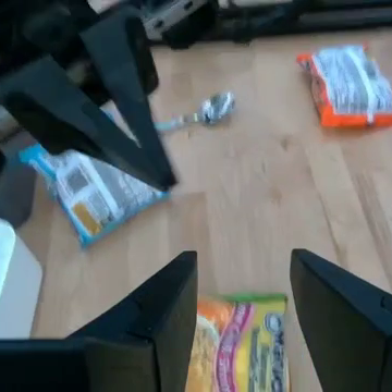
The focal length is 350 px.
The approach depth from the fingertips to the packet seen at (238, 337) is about 0.16 m.
